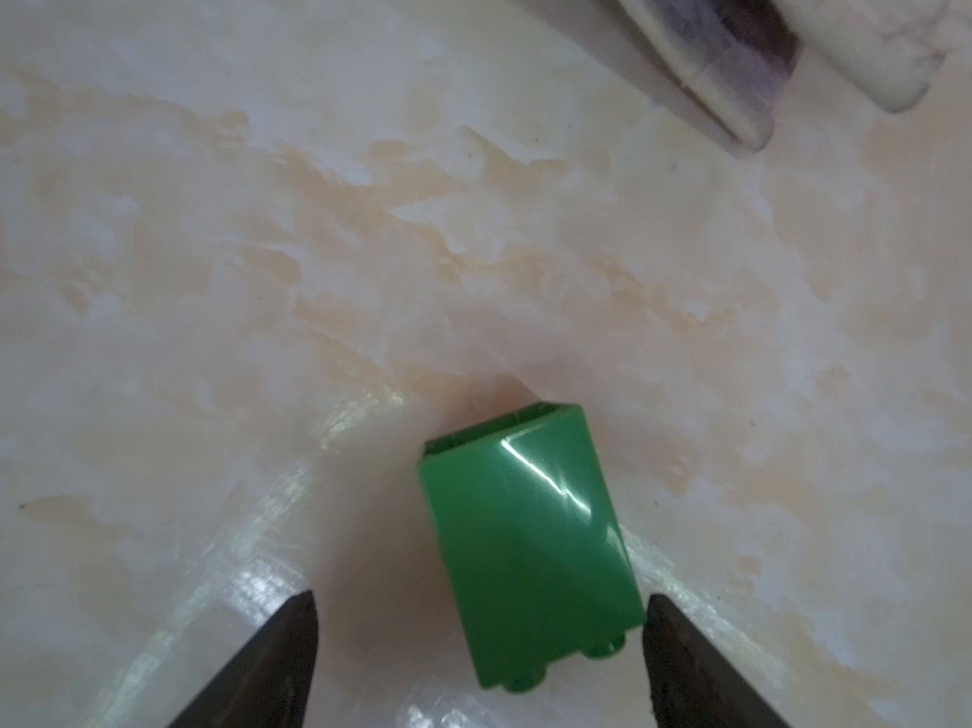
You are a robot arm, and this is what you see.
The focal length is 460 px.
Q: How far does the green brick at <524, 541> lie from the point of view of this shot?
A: The green brick at <524, 541> sits about 3.3 inches away.
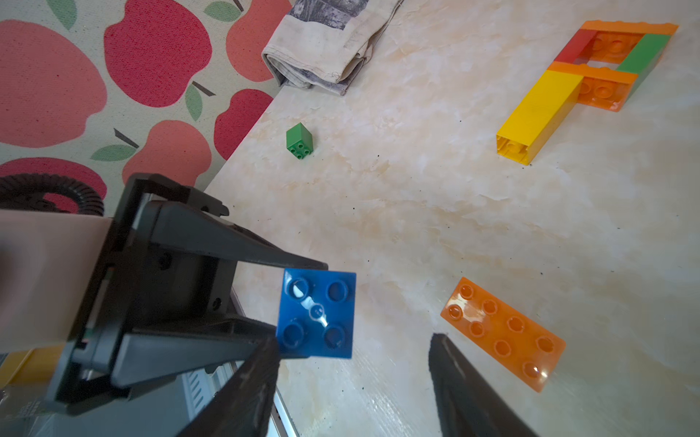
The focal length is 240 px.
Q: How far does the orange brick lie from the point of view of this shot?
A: The orange brick sits about 6.2 inches away.
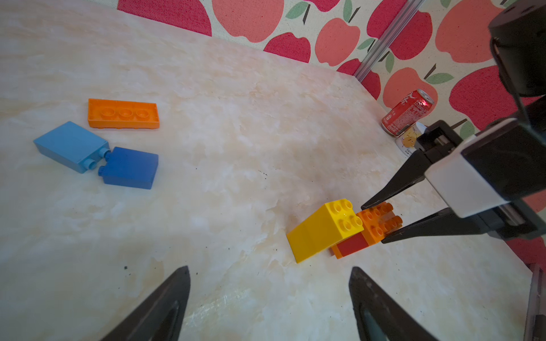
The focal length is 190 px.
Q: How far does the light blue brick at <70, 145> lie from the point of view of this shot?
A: The light blue brick at <70, 145> sits about 6.7 inches away.
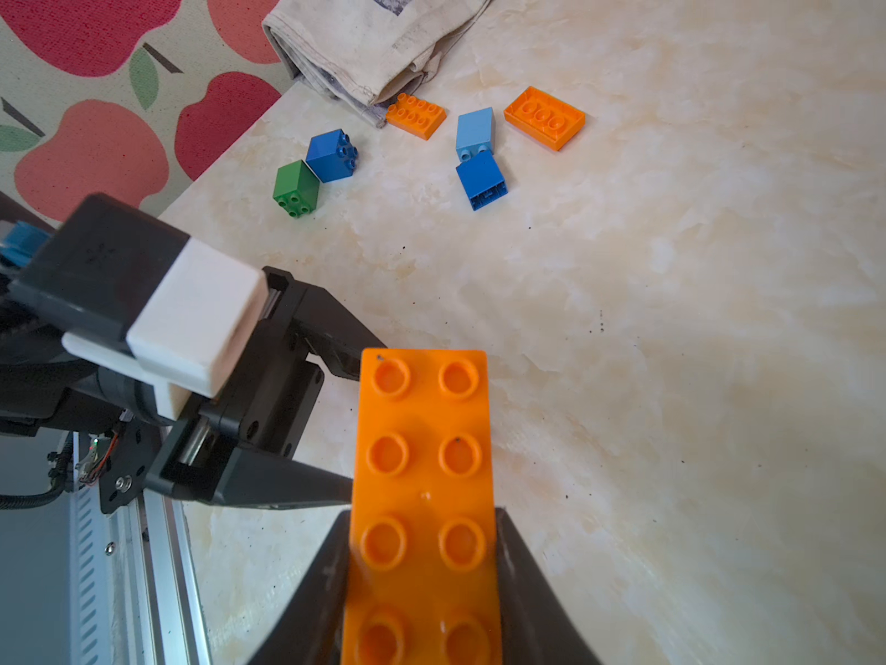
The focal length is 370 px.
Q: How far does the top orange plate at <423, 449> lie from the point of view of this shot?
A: The top orange plate at <423, 449> sits about 3.4 inches away.
